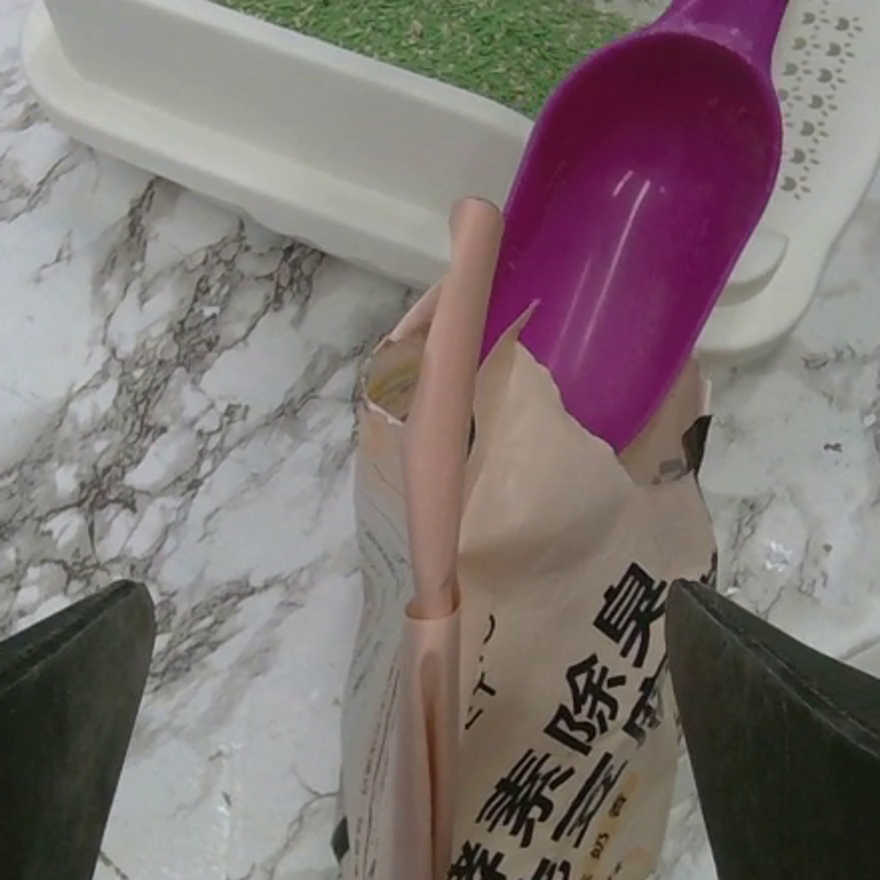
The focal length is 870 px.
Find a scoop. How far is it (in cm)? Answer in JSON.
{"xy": [644, 181], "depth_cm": 20.3}
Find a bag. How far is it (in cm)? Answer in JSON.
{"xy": [532, 532], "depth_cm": 17.4}
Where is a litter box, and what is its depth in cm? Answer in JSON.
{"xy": [337, 145], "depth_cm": 36.2}
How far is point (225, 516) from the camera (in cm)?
42.5
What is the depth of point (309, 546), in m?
0.423
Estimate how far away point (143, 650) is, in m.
0.146
